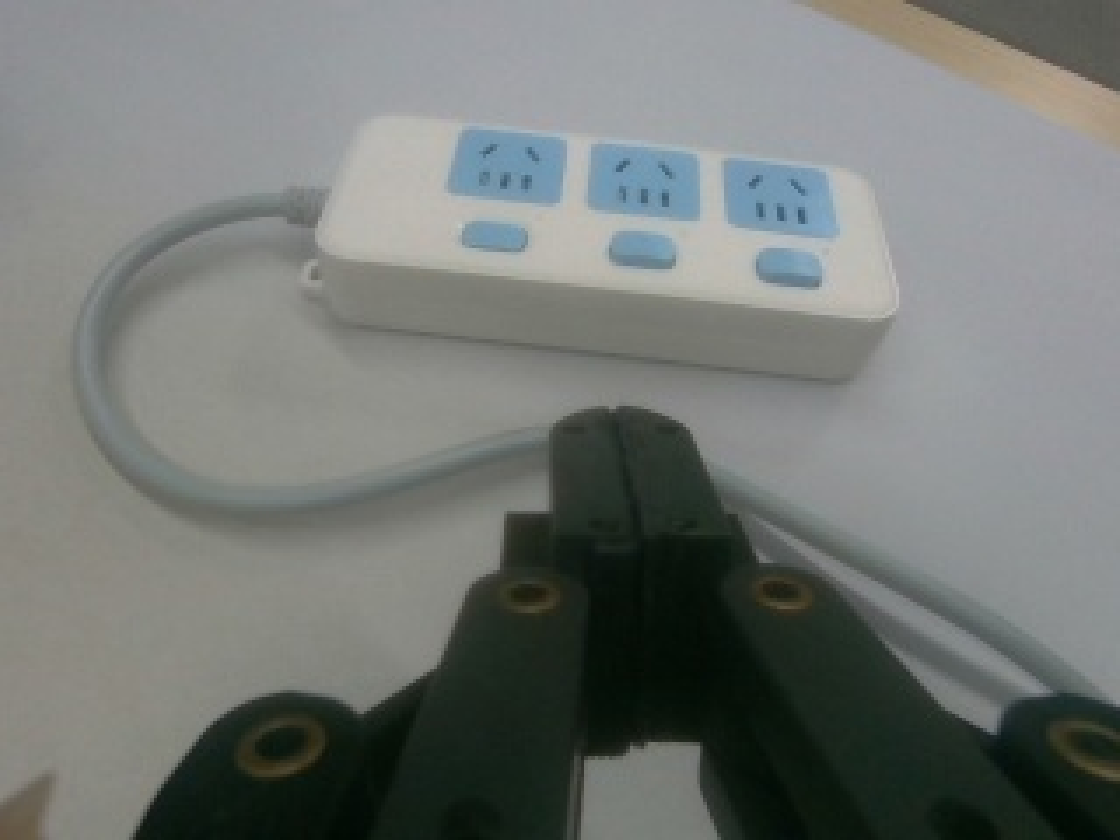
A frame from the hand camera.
Depth estimate for the power strip, please. In mm, please. Digits only. 216
